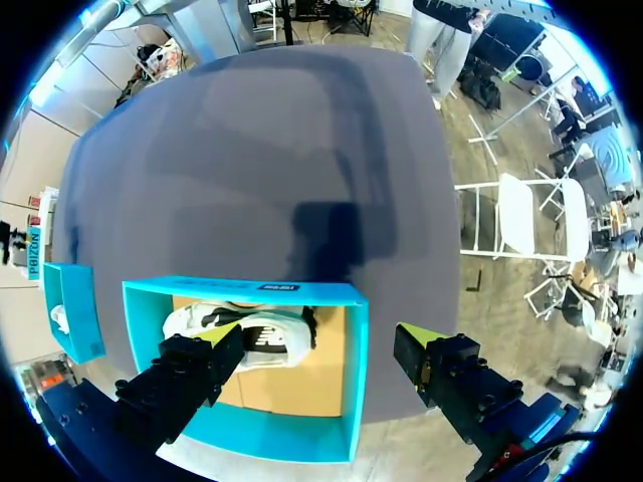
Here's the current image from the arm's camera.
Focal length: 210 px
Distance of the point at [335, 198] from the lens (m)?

0.374 m

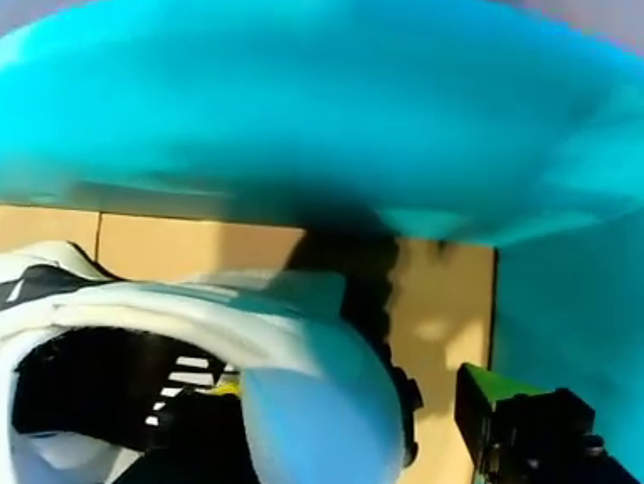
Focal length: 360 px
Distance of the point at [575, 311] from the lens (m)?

0.092 m

